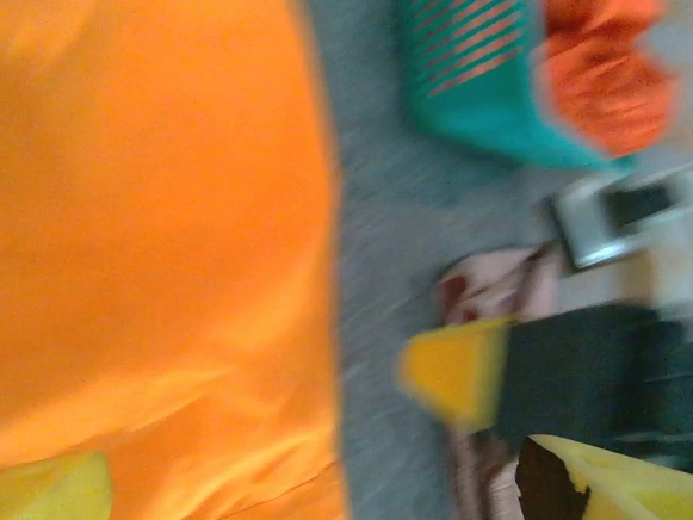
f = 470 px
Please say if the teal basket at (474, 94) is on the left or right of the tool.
Right

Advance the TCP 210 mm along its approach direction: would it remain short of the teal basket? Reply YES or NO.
YES

